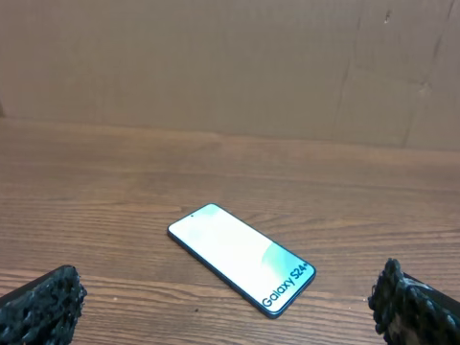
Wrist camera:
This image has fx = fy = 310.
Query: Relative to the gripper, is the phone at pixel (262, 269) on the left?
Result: no
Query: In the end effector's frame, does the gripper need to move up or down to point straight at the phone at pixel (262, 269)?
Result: Down.
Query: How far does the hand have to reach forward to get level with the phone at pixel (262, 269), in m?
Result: 0.166 m forward.
